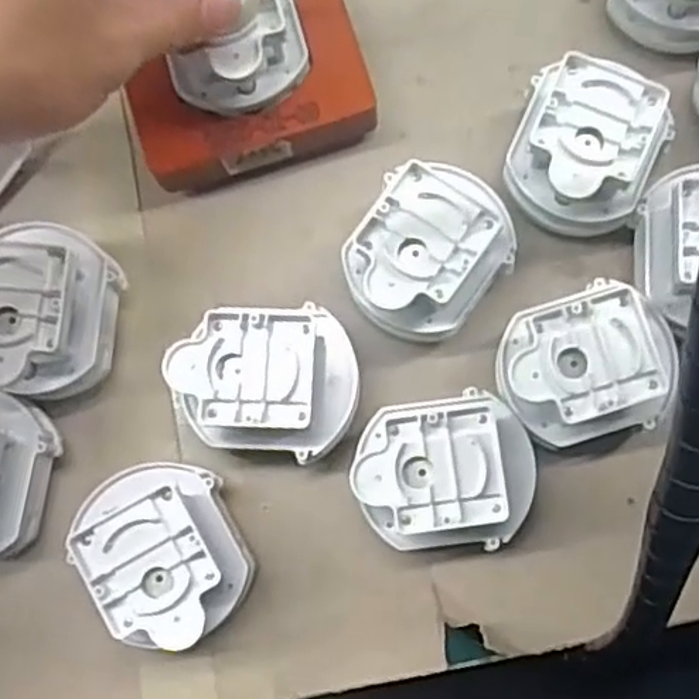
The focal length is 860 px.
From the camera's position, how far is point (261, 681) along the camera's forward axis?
0.353 meters

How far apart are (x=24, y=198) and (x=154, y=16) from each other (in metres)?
0.136

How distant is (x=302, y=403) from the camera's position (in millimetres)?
326

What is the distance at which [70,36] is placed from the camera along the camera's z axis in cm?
26.7

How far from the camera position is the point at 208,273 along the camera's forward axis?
383 millimetres

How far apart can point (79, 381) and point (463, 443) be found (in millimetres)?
160

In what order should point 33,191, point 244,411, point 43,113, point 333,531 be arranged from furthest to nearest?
point 33,191
point 333,531
point 244,411
point 43,113

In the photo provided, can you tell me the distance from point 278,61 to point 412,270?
0.109 m

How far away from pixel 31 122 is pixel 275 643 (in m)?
0.220

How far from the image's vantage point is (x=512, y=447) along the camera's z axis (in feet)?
1.102

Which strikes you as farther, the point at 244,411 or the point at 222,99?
the point at 222,99

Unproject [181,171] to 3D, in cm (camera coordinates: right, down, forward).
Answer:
(-7.0, -7.4, 37.0)

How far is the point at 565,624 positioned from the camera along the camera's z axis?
34.2 centimetres

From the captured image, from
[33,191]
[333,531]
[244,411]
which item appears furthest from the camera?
[33,191]

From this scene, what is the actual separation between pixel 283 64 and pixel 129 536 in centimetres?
20.1

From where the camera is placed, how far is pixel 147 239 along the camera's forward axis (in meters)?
0.390

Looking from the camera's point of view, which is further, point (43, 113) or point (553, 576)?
point (553, 576)

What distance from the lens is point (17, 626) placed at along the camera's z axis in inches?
14.35

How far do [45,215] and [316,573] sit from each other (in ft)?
0.654

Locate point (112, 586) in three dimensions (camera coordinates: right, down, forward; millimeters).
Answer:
(-87, 87, 317)

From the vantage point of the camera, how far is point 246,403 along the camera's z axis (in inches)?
12.87

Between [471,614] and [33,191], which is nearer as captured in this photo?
[471,614]

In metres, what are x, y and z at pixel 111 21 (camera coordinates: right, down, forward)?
(-0.073, -0.101, 0.277)
